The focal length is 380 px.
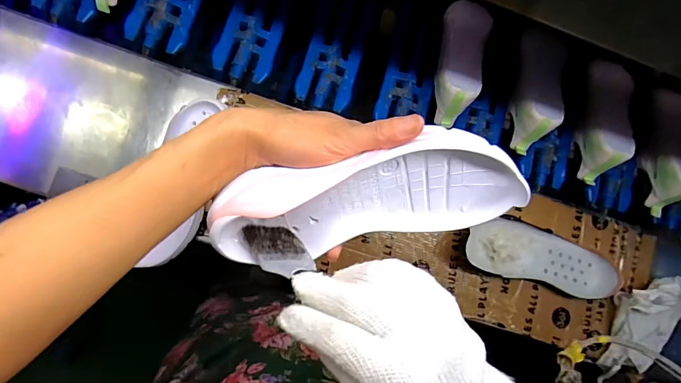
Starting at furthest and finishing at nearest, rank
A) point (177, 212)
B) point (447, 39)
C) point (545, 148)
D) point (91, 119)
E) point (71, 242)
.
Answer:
point (545, 148) > point (447, 39) > point (91, 119) > point (177, 212) > point (71, 242)

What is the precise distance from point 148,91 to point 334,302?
0.48 metres

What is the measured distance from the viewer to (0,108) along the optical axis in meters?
0.52

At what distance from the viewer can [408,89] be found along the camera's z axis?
2.099 feet

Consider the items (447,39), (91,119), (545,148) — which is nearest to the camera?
(91,119)

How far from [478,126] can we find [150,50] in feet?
1.78

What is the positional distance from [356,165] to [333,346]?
0.11 m

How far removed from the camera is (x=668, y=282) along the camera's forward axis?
0.60m

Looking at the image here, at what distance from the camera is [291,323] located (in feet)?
0.76

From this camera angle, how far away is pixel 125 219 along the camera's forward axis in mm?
225

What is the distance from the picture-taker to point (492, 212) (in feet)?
0.96

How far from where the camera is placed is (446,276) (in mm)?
603

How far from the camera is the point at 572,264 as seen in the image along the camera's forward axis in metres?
0.61

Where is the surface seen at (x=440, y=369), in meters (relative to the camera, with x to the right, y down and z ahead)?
(0.051, 0.091, 0.192)

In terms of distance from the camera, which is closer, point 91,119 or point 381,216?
point 381,216

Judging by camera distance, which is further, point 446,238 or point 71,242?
point 446,238

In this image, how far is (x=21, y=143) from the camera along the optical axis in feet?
1.72

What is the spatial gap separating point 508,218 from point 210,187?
1.611 feet

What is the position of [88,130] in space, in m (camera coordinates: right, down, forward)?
(-0.349, -0.084, 0.532)

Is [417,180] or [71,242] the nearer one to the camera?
[71,242]

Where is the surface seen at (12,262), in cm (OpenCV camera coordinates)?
(-17.0, 3.7, 19.9)

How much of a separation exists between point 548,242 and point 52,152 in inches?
29.39

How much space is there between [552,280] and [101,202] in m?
0.63
